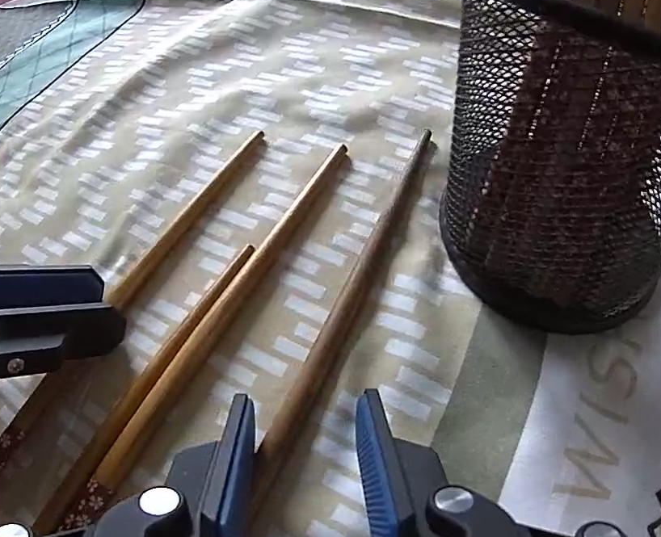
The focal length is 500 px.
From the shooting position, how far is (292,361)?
144mm

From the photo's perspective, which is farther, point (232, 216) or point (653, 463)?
point (232, 216)

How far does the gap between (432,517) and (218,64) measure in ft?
0.784

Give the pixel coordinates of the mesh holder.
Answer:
(606, 150)

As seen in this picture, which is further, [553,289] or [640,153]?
[553,289]

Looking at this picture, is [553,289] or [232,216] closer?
[553,289]

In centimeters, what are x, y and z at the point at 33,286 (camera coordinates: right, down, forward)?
(-9.7, 0.5, 14.1)

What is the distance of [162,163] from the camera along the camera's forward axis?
7.80 inches

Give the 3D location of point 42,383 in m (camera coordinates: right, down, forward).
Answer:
(-0.094, 0.037, 0.139)

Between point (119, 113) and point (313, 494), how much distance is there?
0.205m

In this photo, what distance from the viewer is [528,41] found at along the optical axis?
85 mm

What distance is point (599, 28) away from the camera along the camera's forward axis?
6.8 centimetres

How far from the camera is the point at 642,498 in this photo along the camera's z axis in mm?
107

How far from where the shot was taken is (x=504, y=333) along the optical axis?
0.468ft

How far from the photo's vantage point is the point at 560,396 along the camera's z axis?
12.8 cm

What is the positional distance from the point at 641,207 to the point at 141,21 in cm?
32.2

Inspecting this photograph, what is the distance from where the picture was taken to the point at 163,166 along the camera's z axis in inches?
7.76

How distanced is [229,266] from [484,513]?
0.372ft
